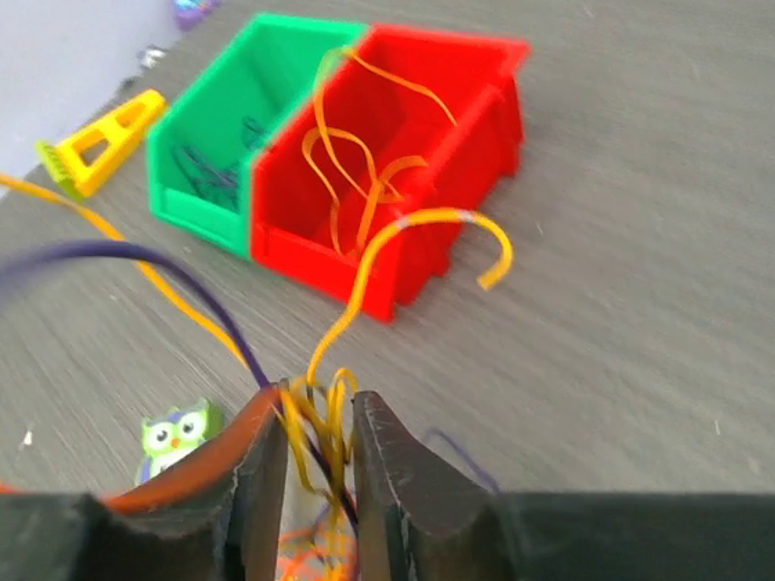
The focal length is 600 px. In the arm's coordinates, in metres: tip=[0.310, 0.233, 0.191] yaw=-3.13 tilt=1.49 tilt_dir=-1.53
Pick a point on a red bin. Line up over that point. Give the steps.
Red bin: pixel (462, 67)
Where the gripper would land: (458, 568)
Error right in the picture: about 0.052 m
Error up in the picture: about 0.289 m
Picture right, in the arm's axes = (cos(yaw), sin(yaw)) = (cos(-3.13), sin(-3.13)) = (-1.000, -0.012)
Picture up, in the arm's axes = (-sin(yaw), cos(yaw)) = (0.012, -1.000)
Move = error right * picture right + error up * picture up = 0.052 * (-1.000, -0.012) + 0.289 * (0.012, -1.000) = (-0.049, -0.290) m
Goal = tip + move = (0.310, 0.233) + (-0.049, -0.290) = (0.261, -0.057) m
Length of the move = sqrt((-0.049)^2 + (-0.290)^2) = 0.294 m
Already lined up (within 0.02 m)? 0.294 >= 0.02, so no
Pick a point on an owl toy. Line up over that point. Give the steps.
Owl toy: pixel (186, 428)
Where the gripper would land: (458, 568)
Error right in the picture: about -0.155 m
Error up in the picture: about 0.093 m
Picture right, in the arm's axes = (cos(yaw), sin(yaw)) = (cos(-3.13), sin(-3.13)) = (-1.000, -0.012)
Picture up, in the arm's axes = (-sin(yaw), cos(yaw)) = (0.012, -1.000)
Move = error right * picture right + error up * picture up = -0.155 * (-1.000, -0.012) + 0.093 * (0.012, -1.000) = (0.156, -0.091) m
Goal = tip + move = (0.310, 0.233) + (0.156, -0.091) = (0.466, 0.142) m
Length of the move = sqrt(0.156^2 + (-0.091)^2) = 0.181 m
Already lined up (within 0.02 m)? 0.181 >= 0.02, so no
